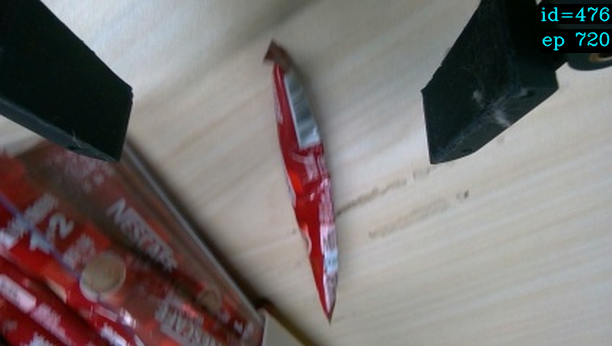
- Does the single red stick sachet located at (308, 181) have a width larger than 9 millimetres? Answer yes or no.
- Yes.
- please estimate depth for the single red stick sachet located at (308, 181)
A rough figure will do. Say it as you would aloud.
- One hundred forty-two millimetres.
